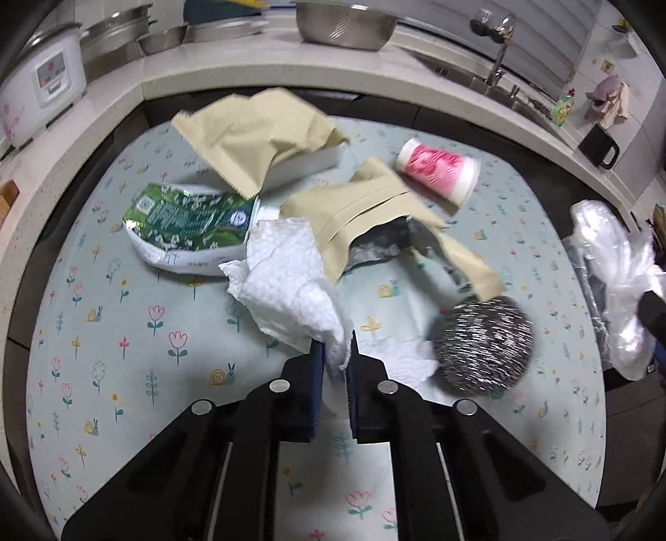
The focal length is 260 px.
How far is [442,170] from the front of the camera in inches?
9.11

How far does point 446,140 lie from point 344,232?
1.028ft

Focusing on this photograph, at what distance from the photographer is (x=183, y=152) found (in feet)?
0.853

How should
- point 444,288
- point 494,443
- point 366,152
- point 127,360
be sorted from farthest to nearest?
point 366,152 → point 444,288 → point 127,360 → point 494,443

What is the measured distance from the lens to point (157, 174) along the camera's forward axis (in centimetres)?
23.6

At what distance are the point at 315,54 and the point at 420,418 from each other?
0.523m

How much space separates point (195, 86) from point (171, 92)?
0.154ft

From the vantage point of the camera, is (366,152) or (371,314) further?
(366,152)

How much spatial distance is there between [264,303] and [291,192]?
0.161 meters

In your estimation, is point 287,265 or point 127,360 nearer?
point 287,265

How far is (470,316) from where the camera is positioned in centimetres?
15.3

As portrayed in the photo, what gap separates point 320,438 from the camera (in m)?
0.135

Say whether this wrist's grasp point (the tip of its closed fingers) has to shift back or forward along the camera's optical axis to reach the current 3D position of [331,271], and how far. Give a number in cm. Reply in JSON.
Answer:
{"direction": "forward", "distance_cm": 4.7}

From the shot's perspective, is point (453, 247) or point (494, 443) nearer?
point (494, 443)

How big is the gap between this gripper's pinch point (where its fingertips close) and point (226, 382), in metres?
0.081

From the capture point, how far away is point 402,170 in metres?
0.253

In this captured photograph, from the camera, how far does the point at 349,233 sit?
17.7 centimetres

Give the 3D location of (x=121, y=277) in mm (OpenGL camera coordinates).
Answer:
(-187, -6, -168)

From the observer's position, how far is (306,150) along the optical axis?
7.37 inches

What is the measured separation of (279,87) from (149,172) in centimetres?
23.8

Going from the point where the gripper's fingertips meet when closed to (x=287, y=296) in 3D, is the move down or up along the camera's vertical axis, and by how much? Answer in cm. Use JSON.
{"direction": "up", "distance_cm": 2.5}

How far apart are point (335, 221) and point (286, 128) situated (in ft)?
0.265

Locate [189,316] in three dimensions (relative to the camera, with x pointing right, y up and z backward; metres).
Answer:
(-0.105, -0.033, -0.163)

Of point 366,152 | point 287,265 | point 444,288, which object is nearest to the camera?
point 287,265

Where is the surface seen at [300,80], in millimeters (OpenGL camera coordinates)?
(-52, 295, -316)

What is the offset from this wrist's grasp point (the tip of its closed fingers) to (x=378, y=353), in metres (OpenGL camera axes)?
(0.030, -0.020, -0.032)

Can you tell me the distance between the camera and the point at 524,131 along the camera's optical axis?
0.367 metres
